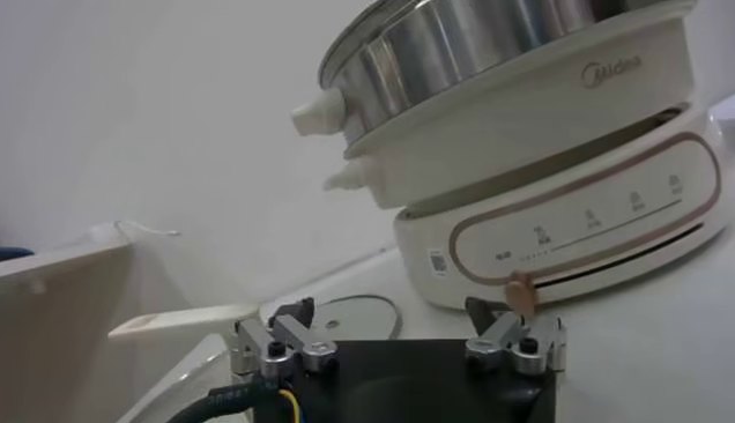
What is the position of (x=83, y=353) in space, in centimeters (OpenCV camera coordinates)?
(-58.5, 29.1, 77.7)

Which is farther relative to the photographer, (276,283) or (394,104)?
(276,283)

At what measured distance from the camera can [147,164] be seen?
715mm

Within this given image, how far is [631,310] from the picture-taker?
20.6cm

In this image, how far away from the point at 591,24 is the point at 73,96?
2.775 ft

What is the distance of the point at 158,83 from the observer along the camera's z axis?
0.69 meters

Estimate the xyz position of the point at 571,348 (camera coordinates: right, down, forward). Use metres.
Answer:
(0.108, 0.073, 0.198)

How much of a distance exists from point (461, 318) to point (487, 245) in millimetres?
94

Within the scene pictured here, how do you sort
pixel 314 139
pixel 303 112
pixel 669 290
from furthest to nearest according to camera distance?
pixel 314 139 > pixel 303 112 > pixel 669 290

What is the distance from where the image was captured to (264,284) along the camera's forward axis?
2.395 ft

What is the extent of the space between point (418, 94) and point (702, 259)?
20.0cm

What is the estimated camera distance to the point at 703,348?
0.531 ft

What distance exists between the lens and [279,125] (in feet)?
2.26

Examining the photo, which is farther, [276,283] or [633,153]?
[276,283]

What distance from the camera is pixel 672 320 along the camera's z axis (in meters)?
0.19

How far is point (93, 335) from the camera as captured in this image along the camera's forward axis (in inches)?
30.37

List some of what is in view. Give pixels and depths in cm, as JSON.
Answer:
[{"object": "steamer", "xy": [506, 67], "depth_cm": 21.3}]

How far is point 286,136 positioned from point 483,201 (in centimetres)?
51.1
